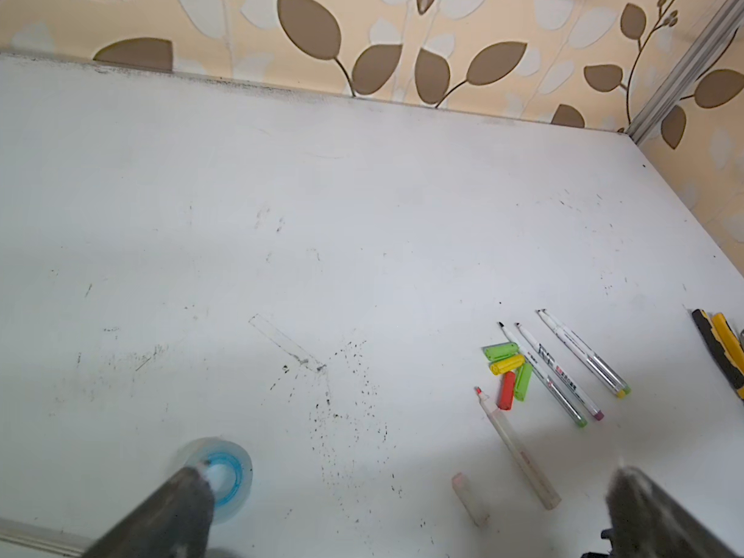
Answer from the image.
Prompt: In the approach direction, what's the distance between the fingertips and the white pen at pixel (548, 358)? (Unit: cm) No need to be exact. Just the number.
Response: 32

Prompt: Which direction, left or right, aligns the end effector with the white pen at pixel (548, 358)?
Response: right

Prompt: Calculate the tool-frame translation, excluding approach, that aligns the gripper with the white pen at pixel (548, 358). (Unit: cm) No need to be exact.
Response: right: 17; down: 22

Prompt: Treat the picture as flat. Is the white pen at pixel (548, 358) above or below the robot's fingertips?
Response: above

